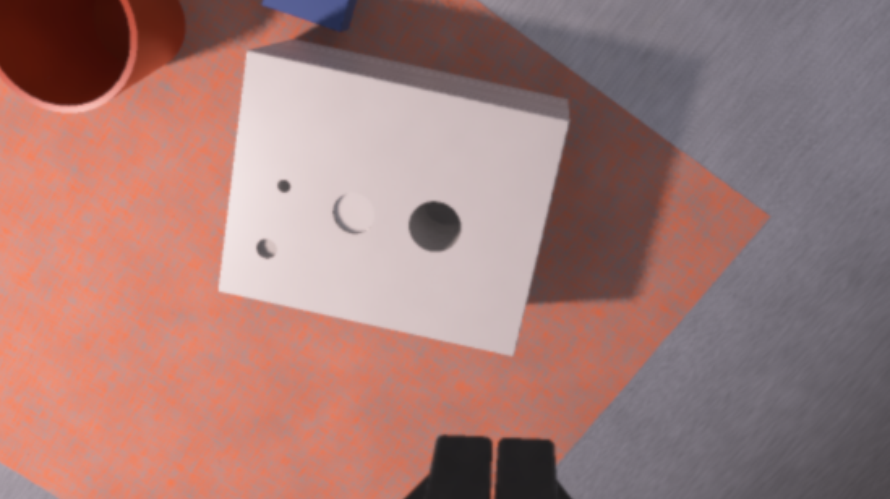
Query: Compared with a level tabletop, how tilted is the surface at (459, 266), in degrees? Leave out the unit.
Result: 0
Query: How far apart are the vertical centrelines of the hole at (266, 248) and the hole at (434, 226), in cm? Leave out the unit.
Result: 8.5
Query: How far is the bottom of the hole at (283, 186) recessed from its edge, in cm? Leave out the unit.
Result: 0.6
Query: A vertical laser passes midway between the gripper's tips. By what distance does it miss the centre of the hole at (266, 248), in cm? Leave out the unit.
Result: 14.2
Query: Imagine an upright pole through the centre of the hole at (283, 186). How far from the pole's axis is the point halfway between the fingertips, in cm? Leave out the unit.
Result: 12.3
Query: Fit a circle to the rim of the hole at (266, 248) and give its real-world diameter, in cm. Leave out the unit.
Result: 1.1
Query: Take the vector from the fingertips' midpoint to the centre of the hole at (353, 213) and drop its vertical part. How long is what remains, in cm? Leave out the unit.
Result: 9.4
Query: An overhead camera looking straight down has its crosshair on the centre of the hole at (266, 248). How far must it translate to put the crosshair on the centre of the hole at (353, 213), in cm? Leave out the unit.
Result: 4.9
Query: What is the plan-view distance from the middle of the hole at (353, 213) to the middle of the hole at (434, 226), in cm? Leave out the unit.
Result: 4.0
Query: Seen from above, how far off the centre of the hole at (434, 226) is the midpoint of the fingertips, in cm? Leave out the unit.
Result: 6.2
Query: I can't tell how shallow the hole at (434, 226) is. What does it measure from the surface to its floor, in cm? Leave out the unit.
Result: 4.9
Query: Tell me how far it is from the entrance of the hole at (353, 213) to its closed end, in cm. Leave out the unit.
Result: 0.3
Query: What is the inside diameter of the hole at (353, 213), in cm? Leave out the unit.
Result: 2.1
